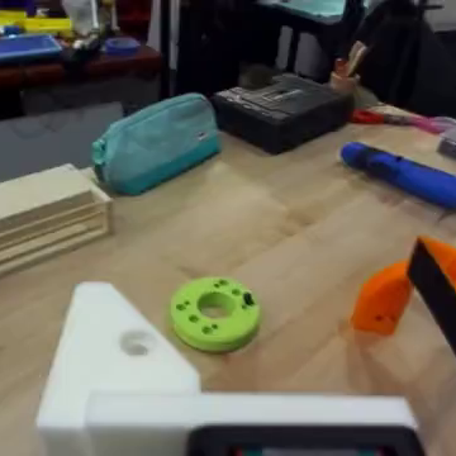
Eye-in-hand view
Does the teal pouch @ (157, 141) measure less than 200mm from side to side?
Yep.

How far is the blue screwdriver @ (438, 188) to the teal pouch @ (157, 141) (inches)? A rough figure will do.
Estimated: 16in.

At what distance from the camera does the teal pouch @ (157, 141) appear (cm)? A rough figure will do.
Maybe 66cm.

